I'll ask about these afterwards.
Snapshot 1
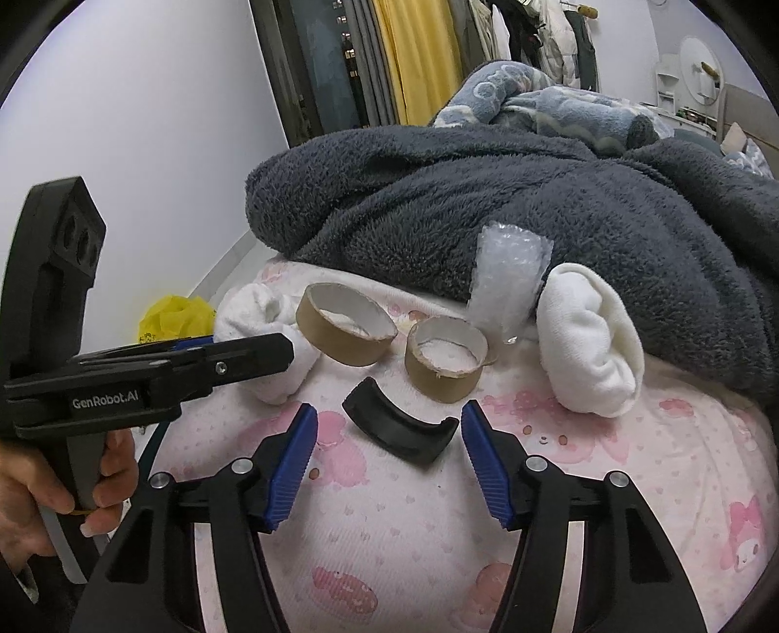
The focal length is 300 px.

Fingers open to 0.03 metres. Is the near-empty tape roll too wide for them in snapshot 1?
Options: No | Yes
Yes
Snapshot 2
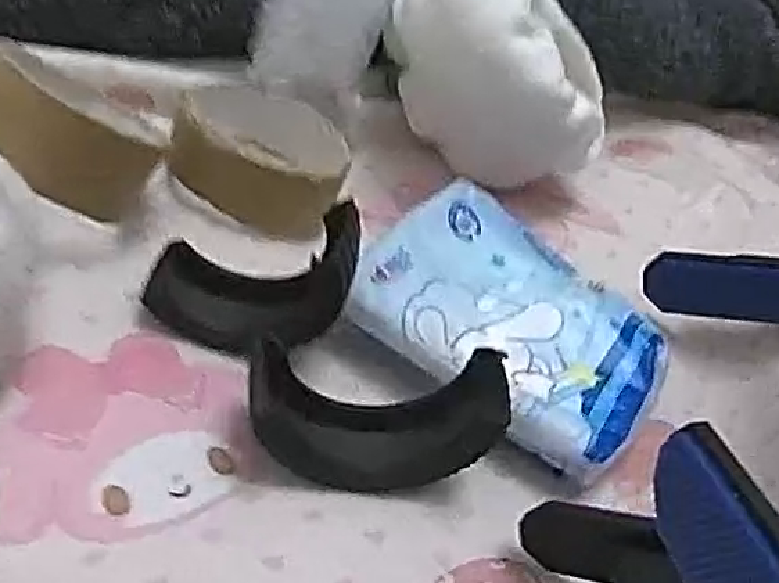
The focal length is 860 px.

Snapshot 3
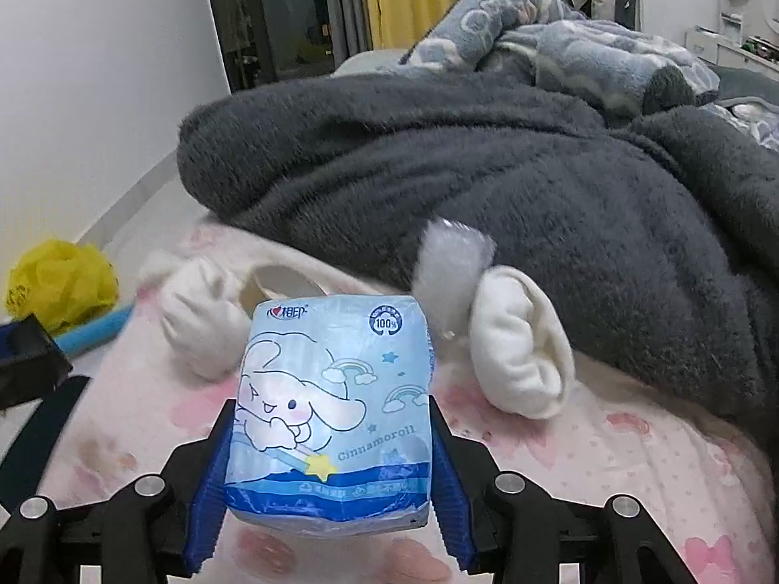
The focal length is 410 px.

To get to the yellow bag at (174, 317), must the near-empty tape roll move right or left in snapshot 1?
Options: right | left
left
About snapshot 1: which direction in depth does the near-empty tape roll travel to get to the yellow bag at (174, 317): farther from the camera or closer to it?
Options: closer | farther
farther
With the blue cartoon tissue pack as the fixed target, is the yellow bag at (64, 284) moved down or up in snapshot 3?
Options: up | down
down
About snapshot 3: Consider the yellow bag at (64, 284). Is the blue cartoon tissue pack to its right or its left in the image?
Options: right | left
right
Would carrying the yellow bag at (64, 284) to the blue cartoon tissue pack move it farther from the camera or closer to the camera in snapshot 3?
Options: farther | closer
closer
